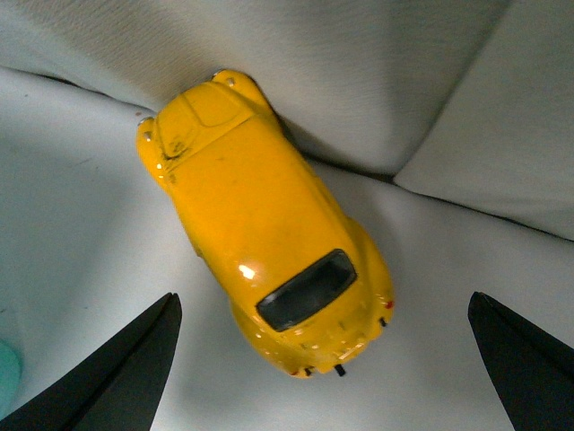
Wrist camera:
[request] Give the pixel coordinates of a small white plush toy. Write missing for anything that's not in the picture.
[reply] missing
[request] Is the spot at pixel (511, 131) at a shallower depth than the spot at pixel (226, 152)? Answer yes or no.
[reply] yes
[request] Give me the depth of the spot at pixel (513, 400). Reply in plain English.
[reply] Relative to the camera, the spot at pixel (513, 400) sits at a depth of 8.4cm.
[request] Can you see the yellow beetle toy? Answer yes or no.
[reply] yes
